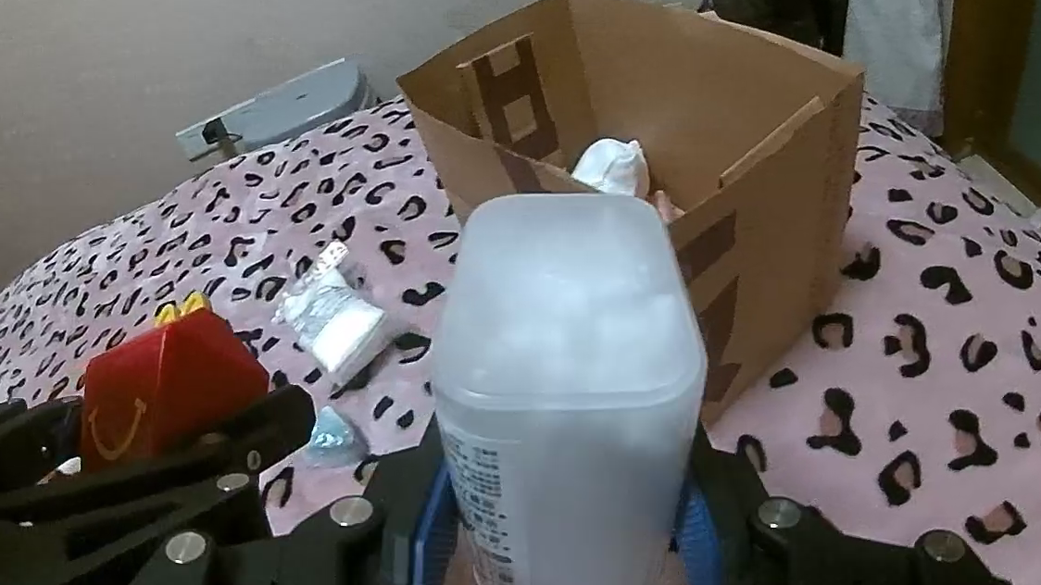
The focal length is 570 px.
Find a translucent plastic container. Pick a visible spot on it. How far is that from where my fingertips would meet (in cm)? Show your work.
Where the fingertips would meet: at (566, 411), depth ~ 12.9 cm
Translucent plastic container: at (569, 400), depth ~ 7.5 cm
Ahead = object depth - fingertip depth = 7.5 - 12.9 = -5.4 cm
Right of the fingertips ~ 0.0 cm
Down from the fingertips ~ -1.7 cm
Total distance = sqrt(ahead**2 + right**2 + down**2) = sqrt((-5.4)**2 + 0.0**2 + (-1.7)**2) = 5.7 cm
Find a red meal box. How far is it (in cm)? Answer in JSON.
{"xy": [172, 380], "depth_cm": 11.8}
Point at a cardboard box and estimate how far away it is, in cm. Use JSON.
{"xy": [770, 159], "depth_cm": 20.3}
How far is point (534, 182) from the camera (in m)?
0.242
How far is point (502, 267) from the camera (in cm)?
9.4
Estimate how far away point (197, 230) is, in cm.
58.7
